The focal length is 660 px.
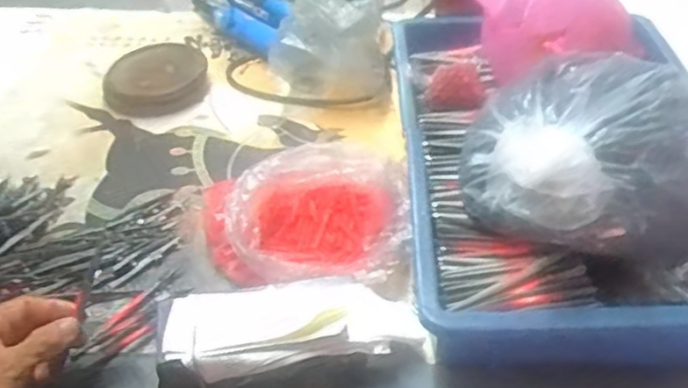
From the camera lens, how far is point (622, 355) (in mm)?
471

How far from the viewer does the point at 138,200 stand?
0.63m

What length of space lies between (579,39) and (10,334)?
0.56 metres

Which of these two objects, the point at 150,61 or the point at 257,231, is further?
the point at 150,61

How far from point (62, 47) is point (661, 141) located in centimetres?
70.1

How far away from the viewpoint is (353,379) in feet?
1.60

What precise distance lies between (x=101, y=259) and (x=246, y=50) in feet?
1.17

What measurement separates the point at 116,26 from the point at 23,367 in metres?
0.57

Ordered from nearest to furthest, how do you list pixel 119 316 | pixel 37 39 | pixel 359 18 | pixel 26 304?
pixel 26 304 < pixel 119 316 < pixel 359 18 < pixel 37 39

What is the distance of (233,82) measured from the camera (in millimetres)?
774

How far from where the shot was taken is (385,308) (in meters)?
0.49

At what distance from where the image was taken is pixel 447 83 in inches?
25.59

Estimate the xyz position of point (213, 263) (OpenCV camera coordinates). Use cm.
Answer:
(-11.2, 6.0, 56.9)

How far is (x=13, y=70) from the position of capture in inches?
31.25

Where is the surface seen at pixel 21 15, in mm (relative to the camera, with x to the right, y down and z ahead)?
(-423, -234, 868)

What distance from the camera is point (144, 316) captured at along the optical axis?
52.7 cm

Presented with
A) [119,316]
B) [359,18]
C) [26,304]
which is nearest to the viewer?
[26,304]

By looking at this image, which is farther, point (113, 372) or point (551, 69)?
point (551, 69)

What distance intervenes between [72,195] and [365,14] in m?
0.36

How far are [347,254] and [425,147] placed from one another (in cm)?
12.5

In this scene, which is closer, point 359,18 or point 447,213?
point 447,213

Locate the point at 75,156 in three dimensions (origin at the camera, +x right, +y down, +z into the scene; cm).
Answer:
(-28.2, -3.9, 69.5)

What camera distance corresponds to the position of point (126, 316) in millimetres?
528
